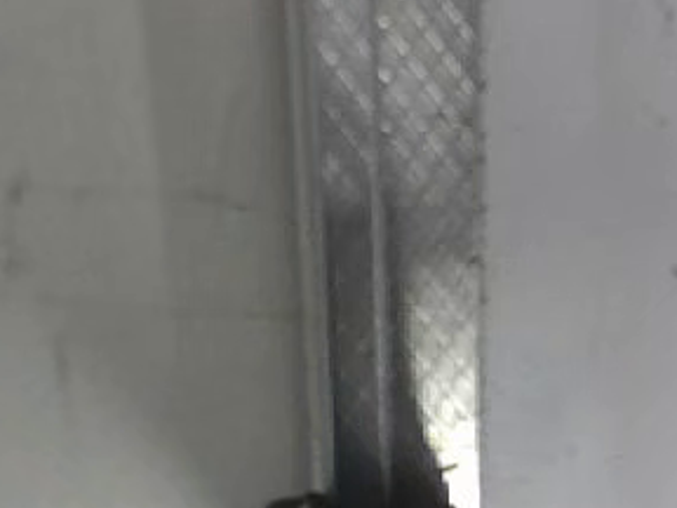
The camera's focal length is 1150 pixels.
### Distance of the metal frame strip at [396, 111] from the lens in cm?
11.0 cm

### distance camera the point at [48, 271]
[cm]
11.2 cm

### What is the depth value of the point at [266, 389] in cm?
12.0 cm

### How far is it from the point at [537, 76] over to the metal frame strip at [396, 111] in cm?
1.5 cm

### Depth estimate for the point at [478, 304], please. [cm]
11.7 cm

### Quick one: depth of the point at [537, 76] in cm?
11.4 cm

